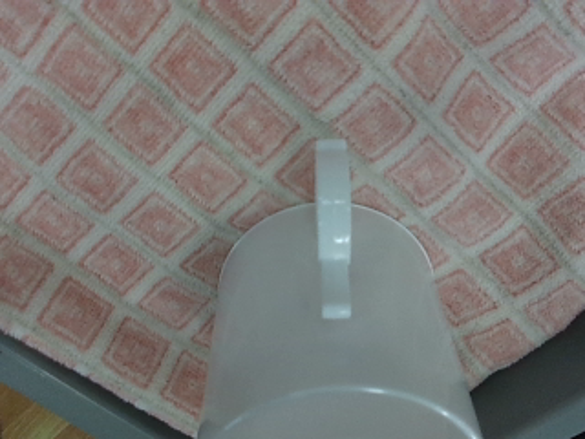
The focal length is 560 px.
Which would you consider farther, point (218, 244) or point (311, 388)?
point (218, 244)

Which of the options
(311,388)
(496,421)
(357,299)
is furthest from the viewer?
(496,421)

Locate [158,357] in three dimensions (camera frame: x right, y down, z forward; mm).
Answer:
(-48, 46, 186)

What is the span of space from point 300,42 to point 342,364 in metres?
0.080

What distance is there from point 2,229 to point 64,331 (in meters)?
0.037

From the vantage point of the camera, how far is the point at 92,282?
180 mm

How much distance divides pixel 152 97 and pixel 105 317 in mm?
73

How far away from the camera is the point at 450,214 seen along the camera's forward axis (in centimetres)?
16.8

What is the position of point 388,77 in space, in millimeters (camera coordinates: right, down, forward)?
(23, -37, 147)

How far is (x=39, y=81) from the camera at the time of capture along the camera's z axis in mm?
155

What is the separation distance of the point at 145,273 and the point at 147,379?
0.035m

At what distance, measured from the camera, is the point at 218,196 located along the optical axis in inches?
6.47

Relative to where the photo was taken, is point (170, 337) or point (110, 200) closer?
point (110, 200)

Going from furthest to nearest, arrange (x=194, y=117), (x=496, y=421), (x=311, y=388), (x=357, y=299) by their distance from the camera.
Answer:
1. (x=496, y=421)
2. (x=194, y=117)
3. (x=357, y=299)
4. (x=311, y=388)

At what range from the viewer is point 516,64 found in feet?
0.502

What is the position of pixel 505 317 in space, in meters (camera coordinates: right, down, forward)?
(0.066, 0.032, 0.182)

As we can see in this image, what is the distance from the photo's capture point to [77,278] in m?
0.179

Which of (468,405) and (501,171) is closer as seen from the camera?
(468,405)

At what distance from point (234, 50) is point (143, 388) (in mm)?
110

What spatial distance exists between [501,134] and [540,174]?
0.055 feet

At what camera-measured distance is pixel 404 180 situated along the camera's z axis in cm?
16.2

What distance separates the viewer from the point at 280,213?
6.62 inches

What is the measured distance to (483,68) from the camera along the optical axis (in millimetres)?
154
